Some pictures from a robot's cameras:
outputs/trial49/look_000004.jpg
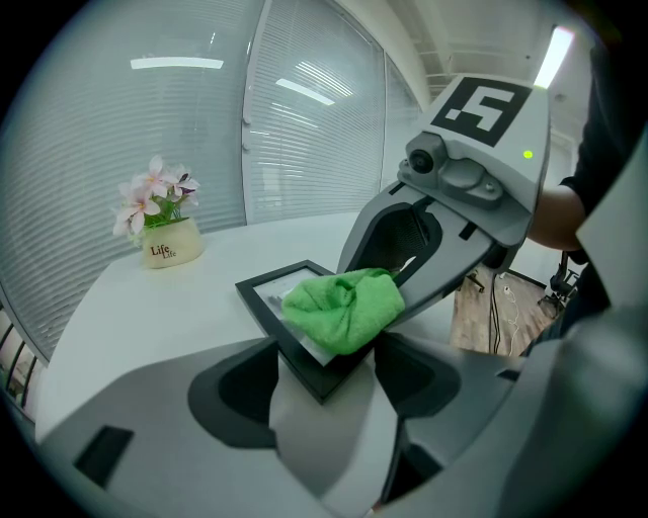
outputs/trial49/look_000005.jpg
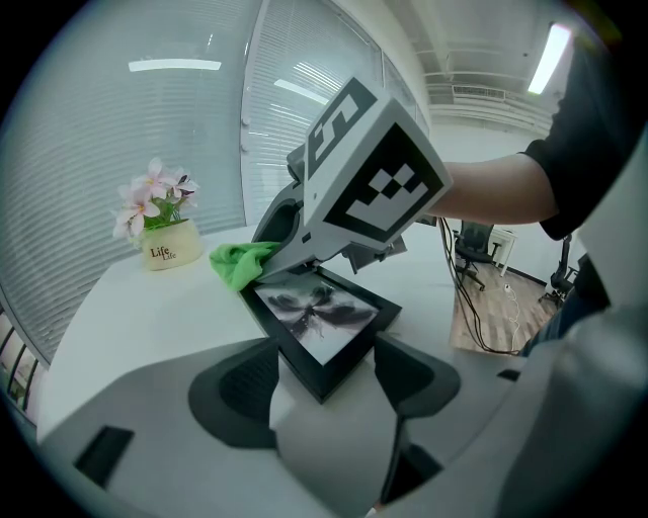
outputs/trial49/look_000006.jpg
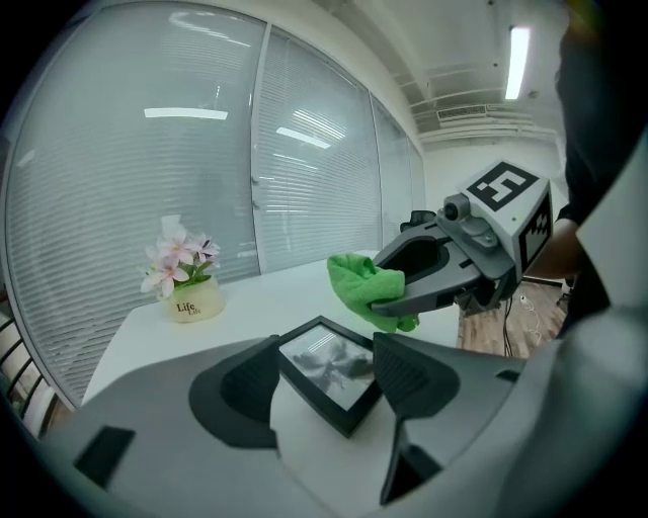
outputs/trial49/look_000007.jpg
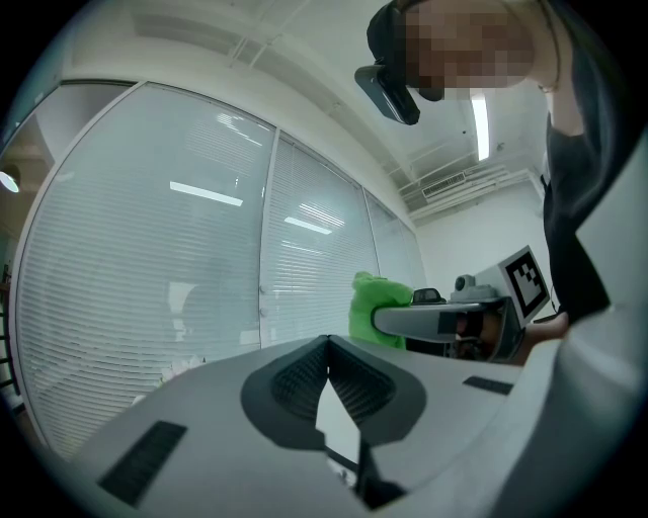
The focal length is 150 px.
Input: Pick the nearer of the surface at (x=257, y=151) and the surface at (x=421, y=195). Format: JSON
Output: {"estimate": "surface at (x=257, y=151)"}
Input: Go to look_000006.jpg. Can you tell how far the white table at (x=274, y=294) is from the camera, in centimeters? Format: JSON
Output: {"estimate_cm": 37.9}
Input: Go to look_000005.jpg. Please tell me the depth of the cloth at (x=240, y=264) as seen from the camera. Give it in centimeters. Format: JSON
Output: {"estimate_cm": 14.1}
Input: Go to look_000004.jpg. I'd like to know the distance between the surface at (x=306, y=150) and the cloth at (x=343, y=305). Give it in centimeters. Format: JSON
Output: {"estimate_cm": 71.0}
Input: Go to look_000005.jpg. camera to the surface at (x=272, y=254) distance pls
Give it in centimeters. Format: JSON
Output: {"estimate_cm": 14.5}
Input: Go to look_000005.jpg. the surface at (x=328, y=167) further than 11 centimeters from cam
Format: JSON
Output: {"estimate": false}
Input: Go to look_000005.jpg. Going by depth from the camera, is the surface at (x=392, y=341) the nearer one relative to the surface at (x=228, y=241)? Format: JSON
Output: {"estimate": true}
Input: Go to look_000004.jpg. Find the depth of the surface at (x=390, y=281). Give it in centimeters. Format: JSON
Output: {"estimate_cm": 9.7}
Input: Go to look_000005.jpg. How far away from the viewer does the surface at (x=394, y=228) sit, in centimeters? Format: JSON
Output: {"estimate_cm": 10.1}
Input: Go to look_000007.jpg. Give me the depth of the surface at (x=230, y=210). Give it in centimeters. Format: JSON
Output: {"estimate_cm": 58.0}
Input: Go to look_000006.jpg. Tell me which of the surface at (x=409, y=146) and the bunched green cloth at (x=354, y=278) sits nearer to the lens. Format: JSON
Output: {"estimate": "bunched green cloth at (x=354, y=278)"}
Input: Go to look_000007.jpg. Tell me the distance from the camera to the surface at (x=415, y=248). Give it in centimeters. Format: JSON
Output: {"estimate_cm": 243.1}
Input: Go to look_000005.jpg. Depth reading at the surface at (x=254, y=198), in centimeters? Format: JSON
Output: {"estimate_cm": 51.8}
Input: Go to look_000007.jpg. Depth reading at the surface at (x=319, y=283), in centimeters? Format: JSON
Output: {"estimate_cm": 81.0}
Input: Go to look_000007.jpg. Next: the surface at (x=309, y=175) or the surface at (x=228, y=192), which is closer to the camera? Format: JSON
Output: {"estimate": "surface at (x=228, y=192)"}
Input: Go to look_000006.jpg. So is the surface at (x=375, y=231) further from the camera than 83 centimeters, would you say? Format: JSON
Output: {"estimate": true}
